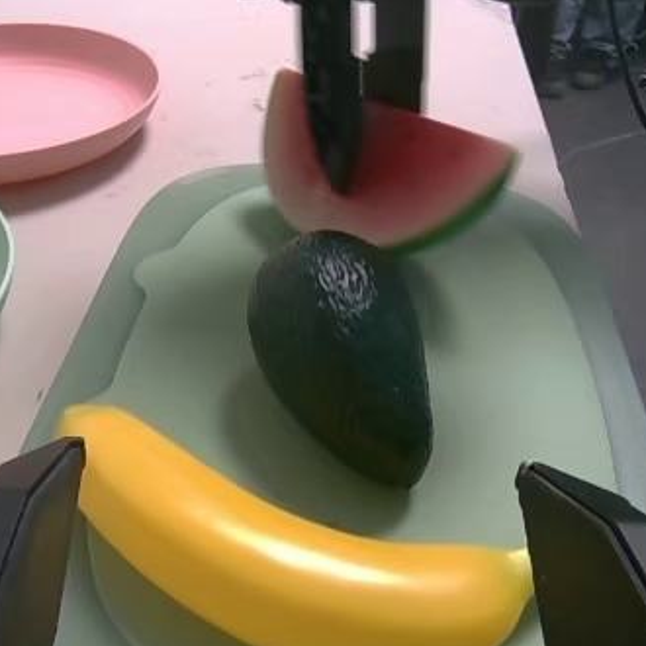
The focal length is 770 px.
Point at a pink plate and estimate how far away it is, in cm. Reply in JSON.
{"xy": [4, 102], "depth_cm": 46.8}
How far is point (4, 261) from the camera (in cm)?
31.8
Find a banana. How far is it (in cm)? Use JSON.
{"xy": [318, 596], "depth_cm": 19.6}
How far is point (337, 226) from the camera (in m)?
0.33
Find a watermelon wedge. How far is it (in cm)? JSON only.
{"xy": [429, 175], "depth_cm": 30.2}
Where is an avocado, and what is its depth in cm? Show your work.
Position in the image: (329, 316)
Endpoints: (313, 234), (366, 475)
Span in the image = sqrt((366 - 313)^2 + (475 - 234)^2) = 247 px
Physical span ≈ 8.3 cm
Depth = focal length * physical span / span in the image = 770 * 8.3 / 247 = 25.9 cm
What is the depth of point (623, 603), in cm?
9.1
